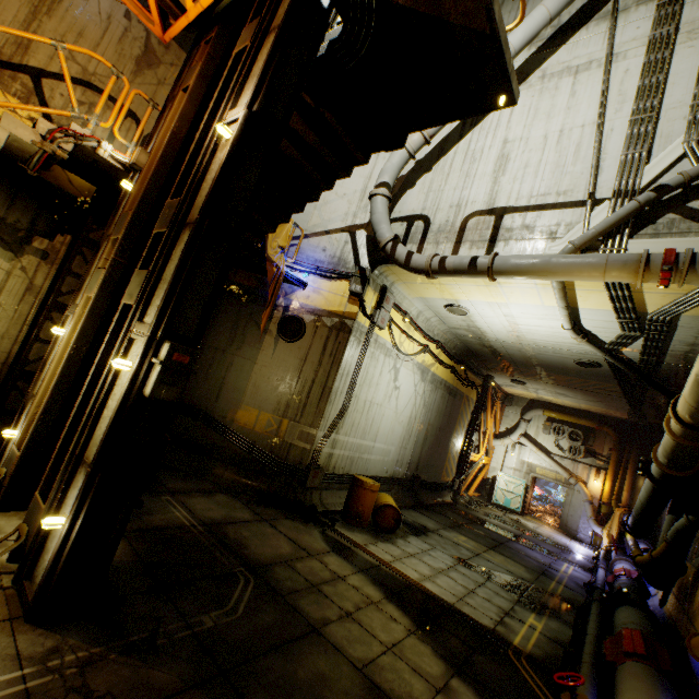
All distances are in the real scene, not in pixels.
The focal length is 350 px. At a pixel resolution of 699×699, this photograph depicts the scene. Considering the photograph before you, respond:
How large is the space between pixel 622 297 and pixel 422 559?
7.55 meters

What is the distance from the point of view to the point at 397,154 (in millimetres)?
9336

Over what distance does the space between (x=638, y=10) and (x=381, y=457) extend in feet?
44.5

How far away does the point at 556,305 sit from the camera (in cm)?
918

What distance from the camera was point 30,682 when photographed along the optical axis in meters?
2.90

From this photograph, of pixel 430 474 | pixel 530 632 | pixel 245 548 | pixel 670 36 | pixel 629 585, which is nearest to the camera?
pixel 245 548

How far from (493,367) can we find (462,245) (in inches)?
436

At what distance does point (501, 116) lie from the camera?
30.5 feet

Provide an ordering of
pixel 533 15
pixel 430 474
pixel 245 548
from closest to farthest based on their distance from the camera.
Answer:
pixel 245 548 < pixel 533 15 < pixel 430 474

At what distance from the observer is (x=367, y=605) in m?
5.74

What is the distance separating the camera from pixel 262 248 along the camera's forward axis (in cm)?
931

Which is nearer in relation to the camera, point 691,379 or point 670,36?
point 691,379

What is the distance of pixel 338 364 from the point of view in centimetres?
993

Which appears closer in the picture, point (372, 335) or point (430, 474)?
point (372, 335)

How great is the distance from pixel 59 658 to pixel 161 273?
3926mm

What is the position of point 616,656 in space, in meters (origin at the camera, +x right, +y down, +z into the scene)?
(4.28, 4.92, 5.60)

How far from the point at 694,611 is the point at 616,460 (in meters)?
13.7

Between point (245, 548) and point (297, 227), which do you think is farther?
point (297, 227)

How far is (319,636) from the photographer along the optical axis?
182 inches

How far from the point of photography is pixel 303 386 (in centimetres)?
986

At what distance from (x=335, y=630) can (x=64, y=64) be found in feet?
32.0

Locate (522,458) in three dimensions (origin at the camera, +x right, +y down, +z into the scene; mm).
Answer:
(10967, 6884, 22141)

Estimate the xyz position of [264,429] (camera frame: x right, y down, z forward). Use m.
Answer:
(-2.35, 2.23, 9.69)
